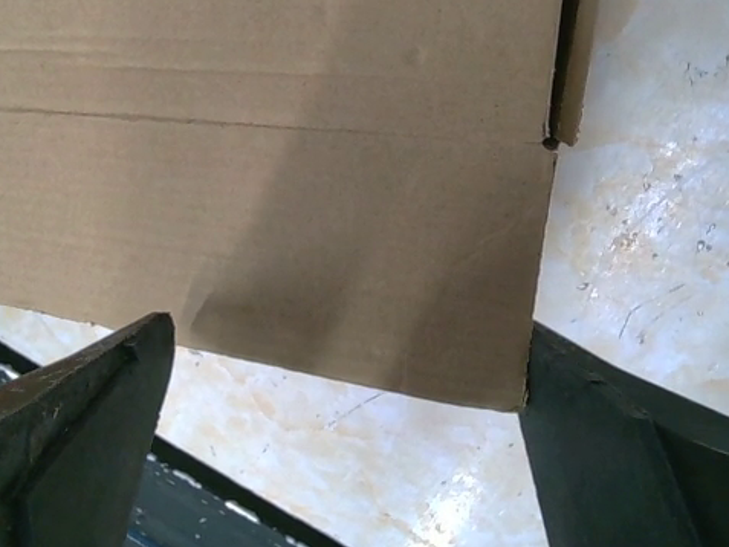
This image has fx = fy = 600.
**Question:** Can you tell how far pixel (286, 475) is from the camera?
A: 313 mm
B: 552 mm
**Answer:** A

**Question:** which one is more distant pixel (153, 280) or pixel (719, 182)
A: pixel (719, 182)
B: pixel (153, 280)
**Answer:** A

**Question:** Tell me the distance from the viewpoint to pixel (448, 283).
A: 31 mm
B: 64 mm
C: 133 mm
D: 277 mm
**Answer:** C

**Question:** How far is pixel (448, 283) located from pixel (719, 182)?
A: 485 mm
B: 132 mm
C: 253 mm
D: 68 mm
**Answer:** B

